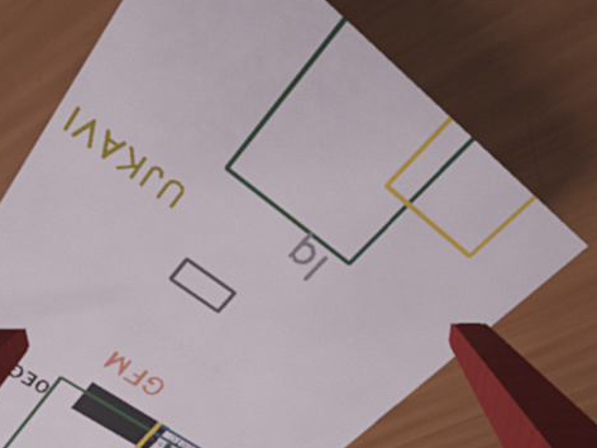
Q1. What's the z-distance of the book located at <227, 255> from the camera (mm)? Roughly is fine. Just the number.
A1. 141

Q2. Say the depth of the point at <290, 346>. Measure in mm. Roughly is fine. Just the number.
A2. 153

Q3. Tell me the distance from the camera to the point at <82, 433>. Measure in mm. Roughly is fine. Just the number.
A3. 167

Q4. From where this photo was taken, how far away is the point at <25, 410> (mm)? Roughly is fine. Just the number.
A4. 162

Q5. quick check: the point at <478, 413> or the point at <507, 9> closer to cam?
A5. point at <507, 9>

